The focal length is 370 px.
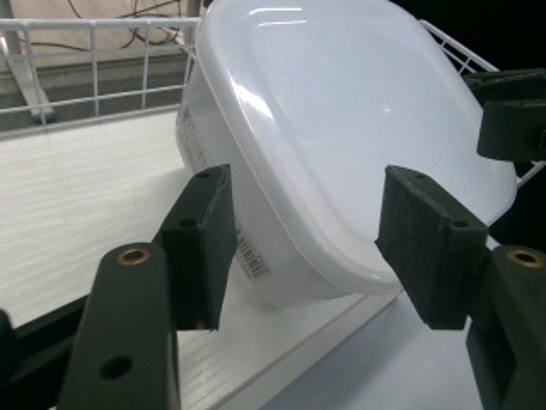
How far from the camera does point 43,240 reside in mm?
147

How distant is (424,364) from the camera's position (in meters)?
0.384

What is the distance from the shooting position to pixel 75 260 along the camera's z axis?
0.478 feet

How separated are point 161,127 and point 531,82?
0.200 meters

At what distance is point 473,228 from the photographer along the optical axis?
0.073 m

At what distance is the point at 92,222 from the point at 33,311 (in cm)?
4.1

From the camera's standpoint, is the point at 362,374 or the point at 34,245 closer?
the point at 34,245

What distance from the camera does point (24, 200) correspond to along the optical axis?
0.155 metres

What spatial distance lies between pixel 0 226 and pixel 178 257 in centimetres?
10.8

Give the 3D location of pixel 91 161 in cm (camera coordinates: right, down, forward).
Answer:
(-8.6, -2.1, 17.8)

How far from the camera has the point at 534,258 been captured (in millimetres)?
68

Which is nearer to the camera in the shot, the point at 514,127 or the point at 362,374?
the point at 514,127

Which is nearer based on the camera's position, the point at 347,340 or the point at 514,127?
the point at 514,127

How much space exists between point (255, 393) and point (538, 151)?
27.0cm

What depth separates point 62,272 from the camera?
141mm

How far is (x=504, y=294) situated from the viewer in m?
0.061

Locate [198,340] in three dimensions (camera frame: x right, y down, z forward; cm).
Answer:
(-2.7, 5.0, 13.8)
